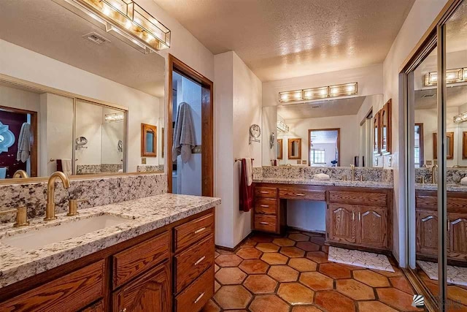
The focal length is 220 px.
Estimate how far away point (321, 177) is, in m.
3.02
